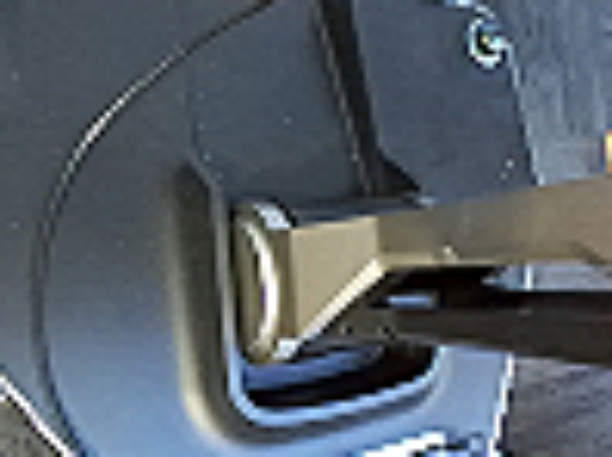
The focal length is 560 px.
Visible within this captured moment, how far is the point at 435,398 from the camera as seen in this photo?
1.768ft

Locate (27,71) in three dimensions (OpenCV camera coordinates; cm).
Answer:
(-21.2, -12.0, 41.8)

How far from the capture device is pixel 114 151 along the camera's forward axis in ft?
1.43

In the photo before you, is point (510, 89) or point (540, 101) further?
point (540, 101)

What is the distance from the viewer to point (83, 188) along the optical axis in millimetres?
418

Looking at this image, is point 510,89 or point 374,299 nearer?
point 374,299

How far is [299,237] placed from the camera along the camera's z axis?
0.36m

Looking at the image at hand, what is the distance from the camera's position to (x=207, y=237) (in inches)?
17.17

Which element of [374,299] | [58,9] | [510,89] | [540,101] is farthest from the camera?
[540,101]

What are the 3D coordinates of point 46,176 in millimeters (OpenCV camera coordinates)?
(-194, -39, 407)

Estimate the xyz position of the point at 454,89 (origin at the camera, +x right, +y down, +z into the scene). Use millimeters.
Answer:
(167, -156, 646)

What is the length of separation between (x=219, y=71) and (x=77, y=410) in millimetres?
335

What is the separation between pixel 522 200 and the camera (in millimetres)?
237

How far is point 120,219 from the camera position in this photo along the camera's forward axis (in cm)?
42.6

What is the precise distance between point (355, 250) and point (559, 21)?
1091 millimetres

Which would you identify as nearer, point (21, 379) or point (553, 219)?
point (553, 219)

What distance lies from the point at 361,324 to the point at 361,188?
26.0 centimetres

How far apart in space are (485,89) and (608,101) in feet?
2.46

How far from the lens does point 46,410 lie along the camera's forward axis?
1.217 feet

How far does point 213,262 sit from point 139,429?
137 mm

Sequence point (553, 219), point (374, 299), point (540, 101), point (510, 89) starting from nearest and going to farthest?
1. point (553, 219)
2. point (374, 299)
3. point (510, 89)
4. point (540, 101)

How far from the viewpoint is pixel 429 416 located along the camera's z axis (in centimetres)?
53.1

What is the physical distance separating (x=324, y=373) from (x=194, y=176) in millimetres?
224
